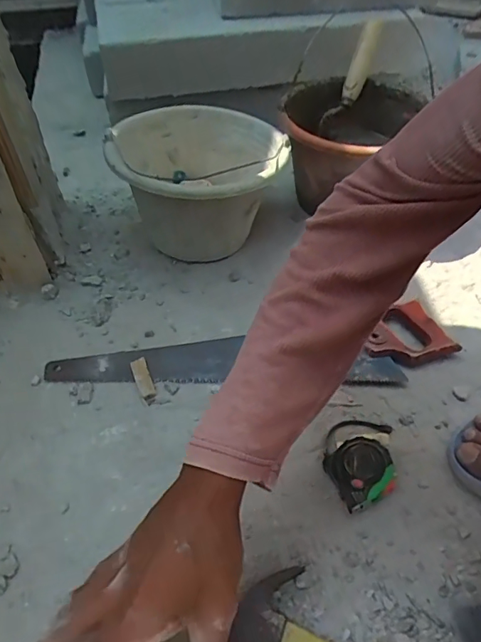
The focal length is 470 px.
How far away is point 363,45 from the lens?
73.7cm

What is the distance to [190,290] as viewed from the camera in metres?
0.69

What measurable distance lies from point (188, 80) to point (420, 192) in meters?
0.64

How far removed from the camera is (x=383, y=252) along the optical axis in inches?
12.25

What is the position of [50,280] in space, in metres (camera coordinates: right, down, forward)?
(-0.277, -0.060, 0.688)

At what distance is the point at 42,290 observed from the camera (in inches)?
26.87

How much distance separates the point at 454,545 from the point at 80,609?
353 millimetres

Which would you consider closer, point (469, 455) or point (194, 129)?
point (469, 455)

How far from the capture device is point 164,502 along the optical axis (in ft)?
1.11

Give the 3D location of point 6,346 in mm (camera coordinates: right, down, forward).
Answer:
(-313, 34, 633)

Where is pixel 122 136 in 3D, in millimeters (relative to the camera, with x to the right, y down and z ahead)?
(-164, -258, 660)

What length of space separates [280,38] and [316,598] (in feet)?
2.75

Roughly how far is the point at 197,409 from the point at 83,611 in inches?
11.12

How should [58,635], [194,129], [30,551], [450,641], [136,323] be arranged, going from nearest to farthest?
[58,635] → [450,641] → [30,551] → [136,323] → [194,129]

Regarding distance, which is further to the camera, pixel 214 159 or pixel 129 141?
pixel 214 159

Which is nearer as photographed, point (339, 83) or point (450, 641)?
point (450, 641)

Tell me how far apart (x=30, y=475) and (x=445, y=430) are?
46.8 cm

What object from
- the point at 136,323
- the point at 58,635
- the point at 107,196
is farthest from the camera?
the point at 107,196

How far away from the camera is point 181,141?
0.72 meters

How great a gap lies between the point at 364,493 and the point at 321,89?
0.59 meters

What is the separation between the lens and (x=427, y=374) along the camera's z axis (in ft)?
1.94

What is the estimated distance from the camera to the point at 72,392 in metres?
0.58

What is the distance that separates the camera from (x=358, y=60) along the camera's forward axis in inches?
29.09
